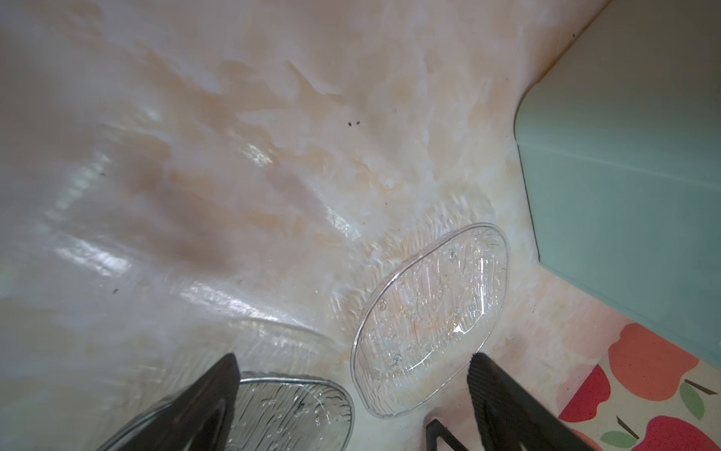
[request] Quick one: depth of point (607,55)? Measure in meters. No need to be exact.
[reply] Roughly 0.15 m.
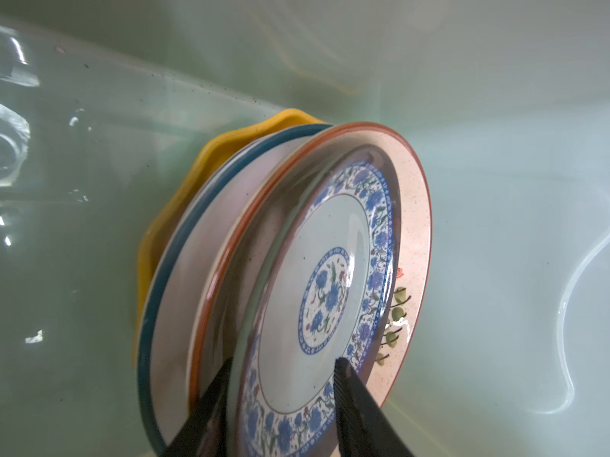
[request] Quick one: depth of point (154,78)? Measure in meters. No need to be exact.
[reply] Roughly 0.11 m.
